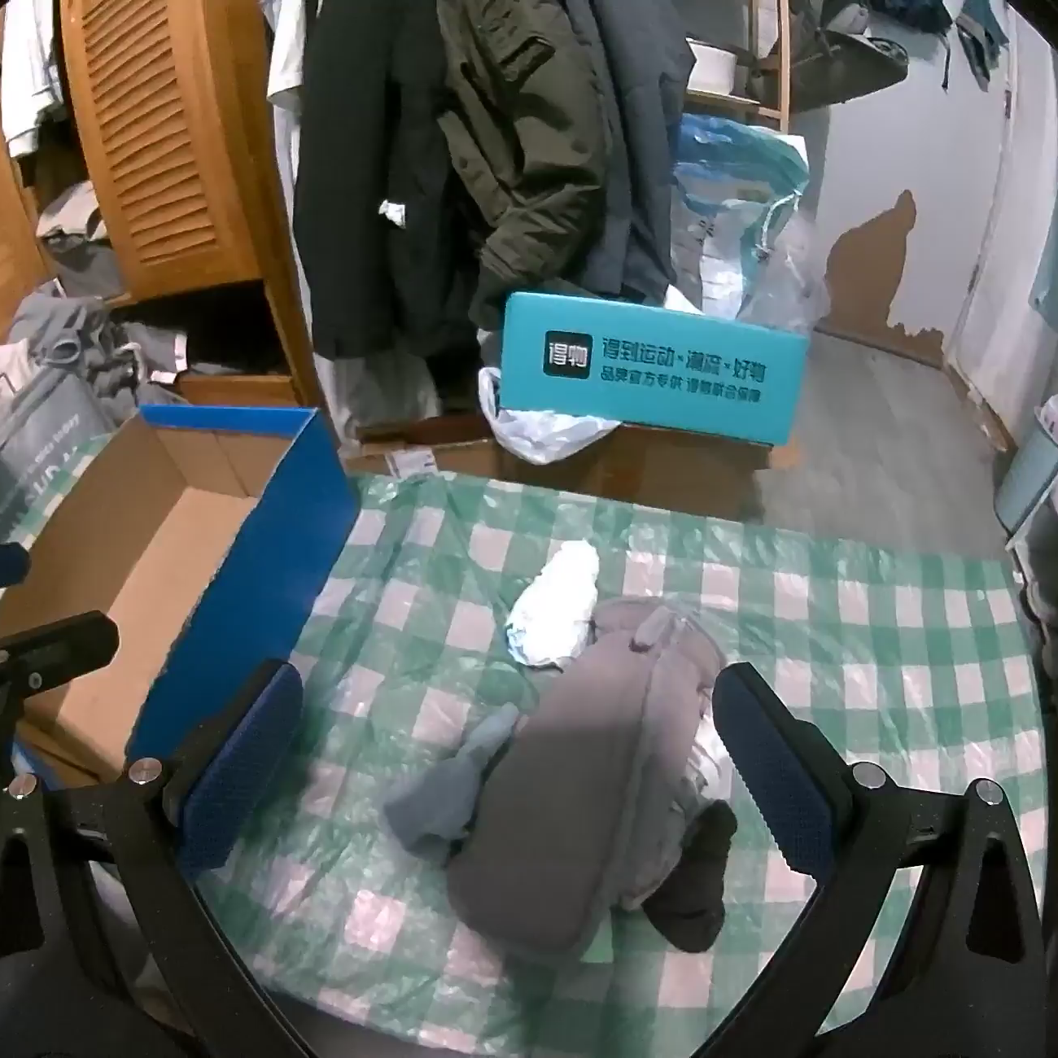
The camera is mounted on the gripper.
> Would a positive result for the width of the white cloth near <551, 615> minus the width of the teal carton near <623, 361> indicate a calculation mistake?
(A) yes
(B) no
(A)
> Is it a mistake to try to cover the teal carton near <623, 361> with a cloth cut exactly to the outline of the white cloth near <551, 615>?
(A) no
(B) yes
(B)
